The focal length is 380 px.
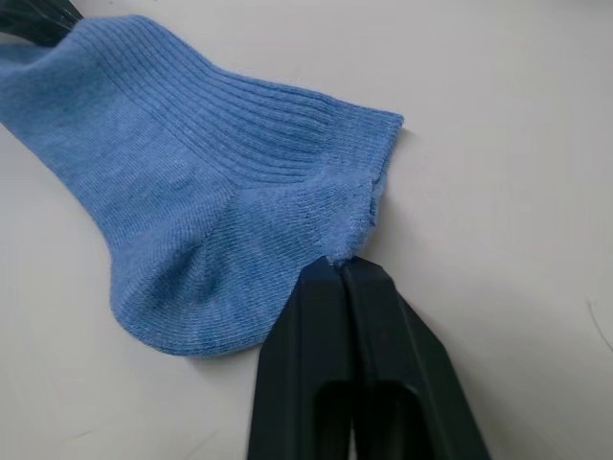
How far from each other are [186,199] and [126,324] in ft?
0.14

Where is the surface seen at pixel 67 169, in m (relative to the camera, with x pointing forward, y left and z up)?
(0.138, 0.089, 0.023)

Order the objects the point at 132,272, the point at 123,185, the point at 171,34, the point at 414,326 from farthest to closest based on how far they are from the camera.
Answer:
the point at 171,34 > the point at 123,185 > the point at 132,272 > the point at 414,326

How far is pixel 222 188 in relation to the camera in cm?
11.8

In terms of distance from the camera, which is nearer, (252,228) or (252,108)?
(252,228)

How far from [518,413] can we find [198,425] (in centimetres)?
7.4

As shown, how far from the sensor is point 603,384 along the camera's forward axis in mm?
82

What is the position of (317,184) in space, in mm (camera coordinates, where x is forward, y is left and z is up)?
(109, -3, 13)

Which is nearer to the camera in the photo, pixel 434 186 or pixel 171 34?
pixel 434 186

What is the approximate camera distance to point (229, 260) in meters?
0.11

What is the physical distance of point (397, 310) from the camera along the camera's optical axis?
0.07 metres

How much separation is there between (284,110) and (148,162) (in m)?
0.05

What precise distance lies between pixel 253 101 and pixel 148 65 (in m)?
0.06

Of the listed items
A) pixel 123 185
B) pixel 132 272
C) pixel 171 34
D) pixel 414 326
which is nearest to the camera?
pixel 414 326

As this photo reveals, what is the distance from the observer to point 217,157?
0.13 m

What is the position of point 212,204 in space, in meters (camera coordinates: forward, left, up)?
(0.113, 0.028, 0.007)

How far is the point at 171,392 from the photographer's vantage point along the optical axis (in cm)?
9.4

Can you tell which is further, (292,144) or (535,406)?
(292,144)

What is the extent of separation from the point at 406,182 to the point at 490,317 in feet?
0.14

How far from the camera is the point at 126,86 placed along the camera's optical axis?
0.15 m

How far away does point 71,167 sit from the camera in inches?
5.45

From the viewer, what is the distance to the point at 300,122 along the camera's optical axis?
0.394ft

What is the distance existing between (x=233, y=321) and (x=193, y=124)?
0.250ft
